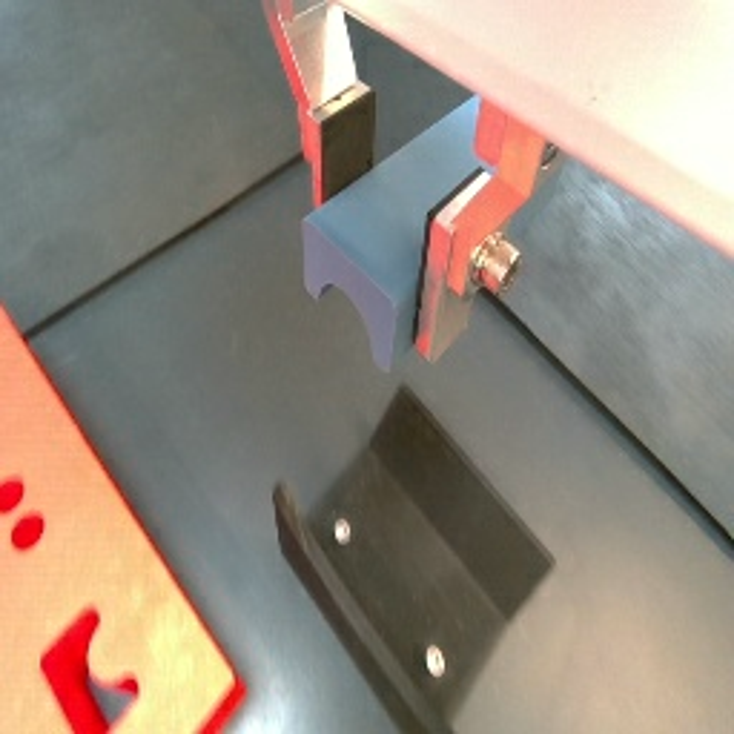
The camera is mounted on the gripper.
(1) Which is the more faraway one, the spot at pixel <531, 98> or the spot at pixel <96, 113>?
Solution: The spot at pixel <96, 113>.
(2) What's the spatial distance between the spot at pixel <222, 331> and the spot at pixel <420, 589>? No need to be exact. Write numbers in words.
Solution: Twenty centimetres.
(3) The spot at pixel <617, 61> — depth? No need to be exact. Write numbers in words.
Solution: Six centimetres.
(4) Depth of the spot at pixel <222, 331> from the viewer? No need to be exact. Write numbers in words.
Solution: Thirty-four centimetres.
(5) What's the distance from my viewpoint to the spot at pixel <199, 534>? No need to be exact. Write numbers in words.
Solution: Twenty-eight centimetres.
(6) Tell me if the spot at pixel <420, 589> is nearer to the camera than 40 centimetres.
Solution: Yes.
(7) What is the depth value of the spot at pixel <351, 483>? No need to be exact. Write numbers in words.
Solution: Twenty-nine centimetres.
